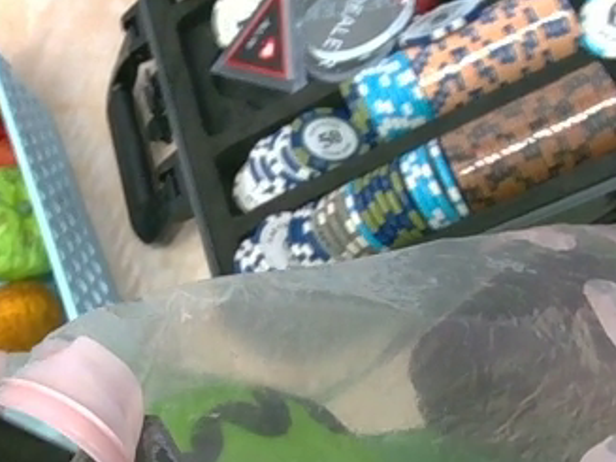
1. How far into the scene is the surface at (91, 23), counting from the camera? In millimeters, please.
598mm from the camera.
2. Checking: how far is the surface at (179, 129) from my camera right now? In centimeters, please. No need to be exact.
It's roughly 45cm from the lens.
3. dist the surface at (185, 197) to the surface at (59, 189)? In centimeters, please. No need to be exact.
About 10cm, straight-line.
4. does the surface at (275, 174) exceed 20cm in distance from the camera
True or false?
True.
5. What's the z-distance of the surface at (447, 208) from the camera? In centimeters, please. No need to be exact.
It's 37cm away.
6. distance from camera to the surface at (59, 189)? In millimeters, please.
It's roughly 492mm from the lens.
